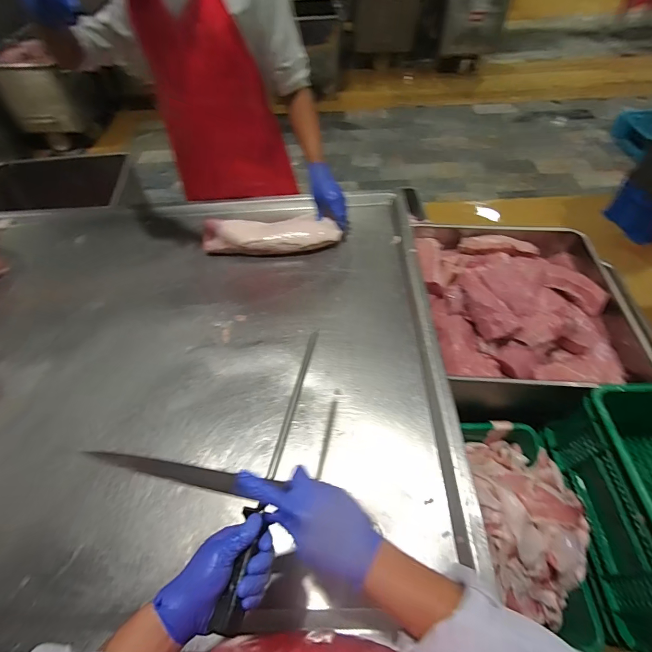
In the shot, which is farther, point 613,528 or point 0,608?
point 613,528

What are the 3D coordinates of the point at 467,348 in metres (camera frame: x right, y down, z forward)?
(0.416, 0.067, 1.052)

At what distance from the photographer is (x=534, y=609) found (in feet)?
2.984

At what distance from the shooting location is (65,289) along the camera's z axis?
39.11 inches

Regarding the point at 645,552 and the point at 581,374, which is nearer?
the point at 645,552

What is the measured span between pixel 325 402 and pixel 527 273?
0.741m

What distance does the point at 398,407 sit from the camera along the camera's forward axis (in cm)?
75.6

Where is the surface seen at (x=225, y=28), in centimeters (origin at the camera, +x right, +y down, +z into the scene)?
(-24.3, -72.1, 86.7)

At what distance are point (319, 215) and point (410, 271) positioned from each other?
0.316 metres

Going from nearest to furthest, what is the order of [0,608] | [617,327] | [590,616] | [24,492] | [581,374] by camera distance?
1. [0,608]
2. [24,492]
3. [590,616]
4. [581,374]
5. [617,327]

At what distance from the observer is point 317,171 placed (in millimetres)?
998

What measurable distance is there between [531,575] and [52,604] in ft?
3.322

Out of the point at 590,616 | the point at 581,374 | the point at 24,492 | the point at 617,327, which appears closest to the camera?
the point at 24,492

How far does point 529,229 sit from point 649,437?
78.5 centimetres

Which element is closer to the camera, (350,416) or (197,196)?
(350,416)

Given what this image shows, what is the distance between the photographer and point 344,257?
104.5 cm

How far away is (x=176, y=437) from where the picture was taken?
74.2 cm

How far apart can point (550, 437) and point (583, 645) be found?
1.519 feet

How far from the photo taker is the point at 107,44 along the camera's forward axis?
0.944 m

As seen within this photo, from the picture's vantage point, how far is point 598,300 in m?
1.118

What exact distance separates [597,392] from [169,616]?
0.950 metres

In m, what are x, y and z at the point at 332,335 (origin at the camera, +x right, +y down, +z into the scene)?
(0.014, 0.023, 0.863)

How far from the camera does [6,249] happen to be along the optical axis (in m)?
1.074
